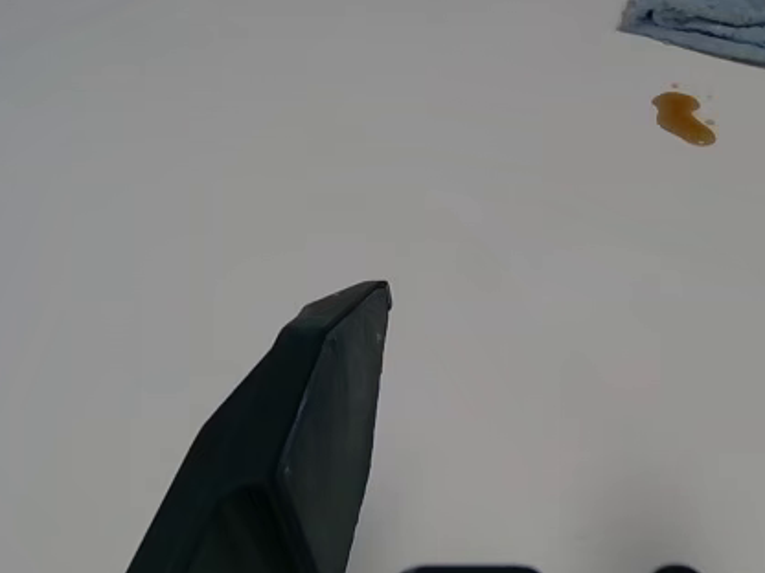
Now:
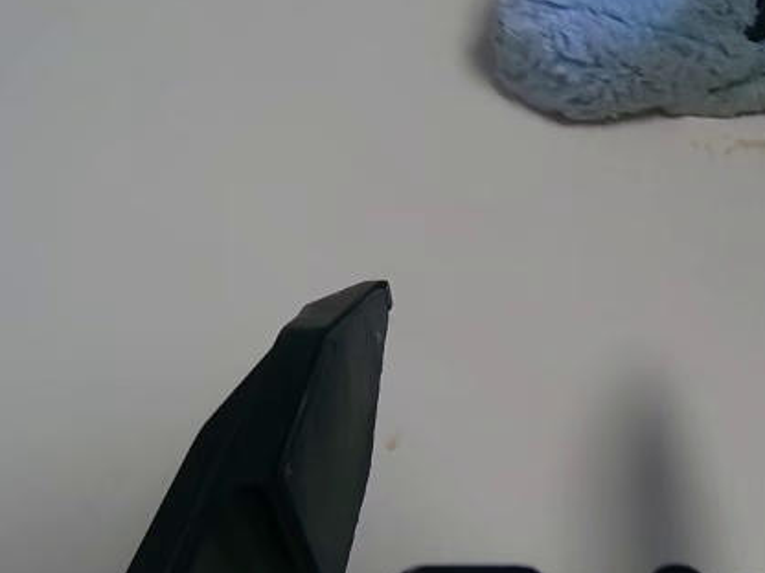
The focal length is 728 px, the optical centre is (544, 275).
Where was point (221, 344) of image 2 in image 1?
[508, 519]
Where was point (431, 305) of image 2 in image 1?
[680, 501]
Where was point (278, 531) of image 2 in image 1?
on the gripper
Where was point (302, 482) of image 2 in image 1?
on the gripper
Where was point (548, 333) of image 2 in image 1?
out of view
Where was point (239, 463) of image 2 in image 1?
on the gripper
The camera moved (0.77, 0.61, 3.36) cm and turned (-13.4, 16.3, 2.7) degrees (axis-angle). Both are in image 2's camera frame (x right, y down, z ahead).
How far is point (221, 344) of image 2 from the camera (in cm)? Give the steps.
Match in image 1: (508, 519)
Lens distortion: small
Without the rotation = (508, 519) rotated by (13.4, -16.3, -2.7) degrees = (306, 354)
Shift in x = 306 − 221 = 85 px
Pixels from centre = 306 − 544 = -238 px
Depth = (focal length × move right − pixels from centre × move ahead) ÷ shift = (728 × 0.77 − (-238) × 3.36) ÷ 85 = (560.56 − (-799.68)) ÷ 85 = 1360.24 ÷ 85 = 16.0 cm
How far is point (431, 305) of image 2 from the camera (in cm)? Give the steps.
Match in image 1: (680, 501)
Lens distortion: small
Without the rotation = (680, 501) rotated by (13.4, -16.3, -2.7) degrees = (475, 320)
Shift in x = 475 − 431 = 44 px
Pixels from centre = 475 − 544 = -69 px
Depth = (focal length × move right − pixels from centre × move ahead) ÷ shift = (728 × 0.77 − (-69) × 3.36) ÷ 44 = (560.56 − (-231.84)) ÷ 44 = 792.4 ÷ 44 = 18.0 cm
